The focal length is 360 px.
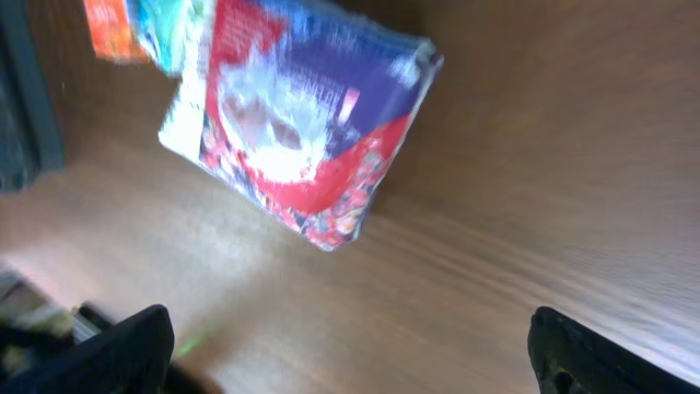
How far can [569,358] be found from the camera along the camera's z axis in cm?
7.7

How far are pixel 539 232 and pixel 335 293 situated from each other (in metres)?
0.16

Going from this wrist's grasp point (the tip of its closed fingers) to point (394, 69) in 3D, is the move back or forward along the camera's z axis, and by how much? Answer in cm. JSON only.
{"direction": "forward", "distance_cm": 7.1}

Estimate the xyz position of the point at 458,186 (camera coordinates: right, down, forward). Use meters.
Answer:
(0.069, -0.006, 0.220)

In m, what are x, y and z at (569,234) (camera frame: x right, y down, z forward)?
(0.124, 0.022, 0.197)

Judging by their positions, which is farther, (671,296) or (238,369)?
(238,369)

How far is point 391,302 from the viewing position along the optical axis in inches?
10.67

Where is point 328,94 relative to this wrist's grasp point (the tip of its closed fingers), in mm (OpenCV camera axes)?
(-9, -85, 83)

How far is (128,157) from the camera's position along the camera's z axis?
1.283ft

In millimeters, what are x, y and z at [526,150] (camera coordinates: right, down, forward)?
(100, -25, 196)

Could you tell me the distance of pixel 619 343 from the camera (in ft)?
0.66

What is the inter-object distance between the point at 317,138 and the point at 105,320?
0.56 meters

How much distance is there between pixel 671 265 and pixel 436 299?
0.424 feet

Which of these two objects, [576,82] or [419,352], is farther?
[419,352]

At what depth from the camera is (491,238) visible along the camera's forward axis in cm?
21.9

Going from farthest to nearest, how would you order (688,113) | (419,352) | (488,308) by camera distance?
(419,352)
(488,308)
(688,113)

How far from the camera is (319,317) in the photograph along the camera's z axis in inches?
12.35

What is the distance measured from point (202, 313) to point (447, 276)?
0.973 feet

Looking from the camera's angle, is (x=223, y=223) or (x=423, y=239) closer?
(x=423, y=239)

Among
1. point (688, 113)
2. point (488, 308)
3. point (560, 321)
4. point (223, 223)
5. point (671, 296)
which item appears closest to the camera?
point (560, 321)

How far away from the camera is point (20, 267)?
0.68 metres

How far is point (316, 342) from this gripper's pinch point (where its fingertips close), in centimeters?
25.2

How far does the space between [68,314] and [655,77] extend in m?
0.83

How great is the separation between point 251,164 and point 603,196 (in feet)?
0.64

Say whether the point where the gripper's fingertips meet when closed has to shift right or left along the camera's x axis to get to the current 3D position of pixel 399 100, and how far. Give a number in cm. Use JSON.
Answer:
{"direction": "right", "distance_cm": 2.6}

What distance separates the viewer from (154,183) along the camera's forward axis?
381 mm

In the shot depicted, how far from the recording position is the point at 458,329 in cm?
24.9
